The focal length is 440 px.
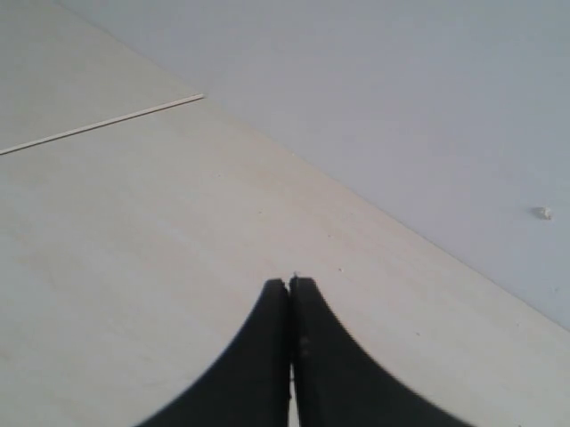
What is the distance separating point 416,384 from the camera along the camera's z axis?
39.5 cm

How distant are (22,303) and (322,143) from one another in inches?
17.34

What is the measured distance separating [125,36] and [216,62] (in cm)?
17.8

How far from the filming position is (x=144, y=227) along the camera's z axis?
41.4cm

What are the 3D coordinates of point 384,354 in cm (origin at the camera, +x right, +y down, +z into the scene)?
(9.9, 15.8, 43.4)

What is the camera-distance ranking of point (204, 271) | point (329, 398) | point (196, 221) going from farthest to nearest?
point (196, 221) → point (204, 271) → point (329, 398)

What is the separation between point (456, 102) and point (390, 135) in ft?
0.297

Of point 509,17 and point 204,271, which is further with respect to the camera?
point 509,17

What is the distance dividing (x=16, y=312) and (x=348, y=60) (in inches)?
18.48

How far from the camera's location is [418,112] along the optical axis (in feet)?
1.897

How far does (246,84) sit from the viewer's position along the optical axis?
65.3cm

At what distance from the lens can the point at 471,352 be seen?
0.502 m

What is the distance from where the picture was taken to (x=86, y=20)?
734 mm

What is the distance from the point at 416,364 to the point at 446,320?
103mm

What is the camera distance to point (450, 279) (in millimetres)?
597

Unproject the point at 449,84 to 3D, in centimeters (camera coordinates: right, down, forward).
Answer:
(21.0, -13.9, 55.9)

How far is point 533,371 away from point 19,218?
22.48 inches

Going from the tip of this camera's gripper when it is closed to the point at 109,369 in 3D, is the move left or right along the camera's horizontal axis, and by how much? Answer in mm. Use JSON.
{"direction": "left", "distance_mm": 115}

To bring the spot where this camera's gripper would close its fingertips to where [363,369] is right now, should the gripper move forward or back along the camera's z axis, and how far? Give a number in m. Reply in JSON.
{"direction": "back", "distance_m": 0.046}

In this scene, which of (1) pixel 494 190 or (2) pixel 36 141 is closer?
(2) pixel 36 141

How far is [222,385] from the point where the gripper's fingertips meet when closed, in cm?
5.1

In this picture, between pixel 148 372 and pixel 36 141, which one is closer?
pixel 148 372

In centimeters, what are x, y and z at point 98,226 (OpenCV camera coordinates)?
(-16.2, 2.9, 38.7)

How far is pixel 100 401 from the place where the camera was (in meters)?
0.268

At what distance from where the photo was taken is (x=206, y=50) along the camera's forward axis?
2.168 ft

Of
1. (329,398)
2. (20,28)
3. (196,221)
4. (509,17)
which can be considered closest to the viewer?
(329,398)

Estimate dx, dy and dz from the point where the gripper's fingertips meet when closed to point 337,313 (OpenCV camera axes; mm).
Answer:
(50, 83, 302)
